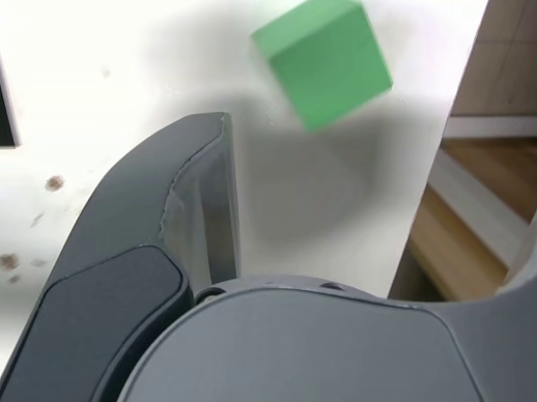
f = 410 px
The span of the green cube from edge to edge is 40 mm.
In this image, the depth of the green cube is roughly 155 mm.
